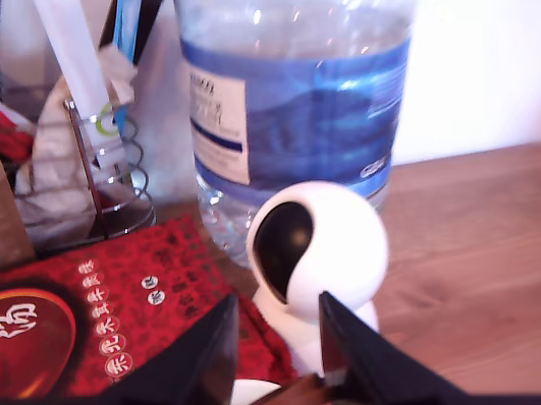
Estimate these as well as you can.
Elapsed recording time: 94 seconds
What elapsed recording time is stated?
94 seconds.

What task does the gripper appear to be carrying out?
The gripper appears to be reaching towards a rounded object that stands in front of a large bottle.

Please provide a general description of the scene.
A dark two-fingered gripper extends over a wooden surface towards a rounded white object with a dark, glossy opening. Behind it stands a large clear bottle with a blue label, and to the left are a red item printed with Chinese characters and a wire holder containing several items. The background is a pale wall.

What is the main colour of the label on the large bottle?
Blue.

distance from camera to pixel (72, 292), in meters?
about 0.273 m

